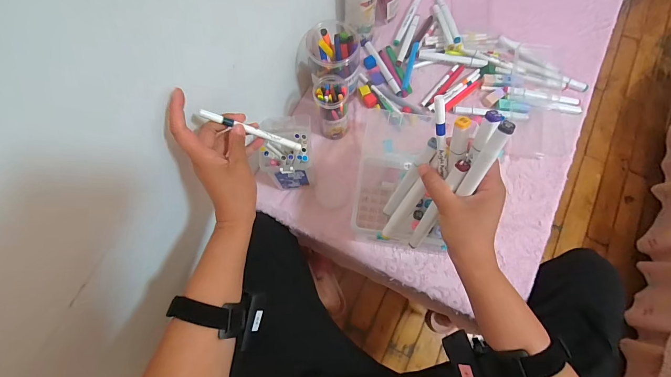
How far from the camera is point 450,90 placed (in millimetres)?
656

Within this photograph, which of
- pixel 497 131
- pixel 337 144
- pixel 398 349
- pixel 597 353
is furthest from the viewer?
pixel 398 349

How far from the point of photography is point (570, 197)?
42.74 inches

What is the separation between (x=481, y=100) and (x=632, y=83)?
3.539 feet

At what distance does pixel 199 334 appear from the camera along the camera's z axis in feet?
1.053

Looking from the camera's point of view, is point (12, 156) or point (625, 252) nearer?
point (12, 156)

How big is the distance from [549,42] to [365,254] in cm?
63.6

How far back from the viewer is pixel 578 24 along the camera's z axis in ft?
2.366

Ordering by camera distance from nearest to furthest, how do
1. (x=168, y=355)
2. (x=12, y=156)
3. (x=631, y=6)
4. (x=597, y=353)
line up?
1. (x=168, y=355)
2. (x=12, y=156)
3. (x=597, y=353)
4. (x=631, y=6)

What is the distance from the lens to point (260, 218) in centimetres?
60.9

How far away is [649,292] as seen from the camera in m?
0.882

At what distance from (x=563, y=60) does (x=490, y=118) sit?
1.883ft

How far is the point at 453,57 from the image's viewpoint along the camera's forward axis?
67.4 centimetres

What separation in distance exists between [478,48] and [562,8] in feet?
0.817

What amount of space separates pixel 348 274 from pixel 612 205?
3.082 feet

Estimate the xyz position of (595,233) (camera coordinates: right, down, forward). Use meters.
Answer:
(0.872, 0.151, 1.053)

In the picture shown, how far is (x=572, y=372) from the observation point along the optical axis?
0.968 feet

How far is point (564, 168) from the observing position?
603mm

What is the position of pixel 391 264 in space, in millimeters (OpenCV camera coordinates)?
(101, 138, 566)

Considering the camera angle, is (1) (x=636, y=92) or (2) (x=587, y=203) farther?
(1) (x=636, y=92)

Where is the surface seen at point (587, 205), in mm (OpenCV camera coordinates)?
(873, 57, 1089)

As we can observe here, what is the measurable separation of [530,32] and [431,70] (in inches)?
10.11

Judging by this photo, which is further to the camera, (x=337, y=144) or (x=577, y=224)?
(x=577, y=224)
